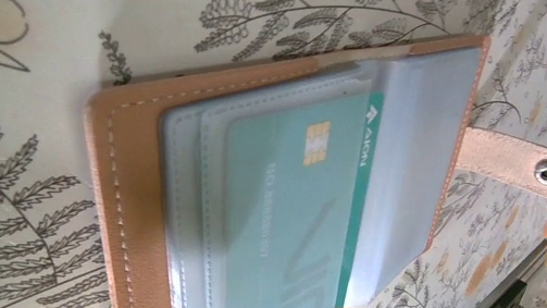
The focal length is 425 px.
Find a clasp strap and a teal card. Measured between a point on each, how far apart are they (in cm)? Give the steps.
Clasp strap: pixel (521, 163), depth ≈ 17.7 cm
Teal card: pixel (292, 242), depth ≈ 11.7 cm
Gap in the image plane ≈ 10.3 cm
Depth gap = 17.7 − 11.7 = 6.0 cm
Distance = √(gap in the image plane² + depth gap²) = √(10.3² + 6.0²) = 11.9 cm
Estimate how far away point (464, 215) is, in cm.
25.6
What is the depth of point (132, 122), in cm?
7.7
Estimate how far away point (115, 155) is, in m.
0.078
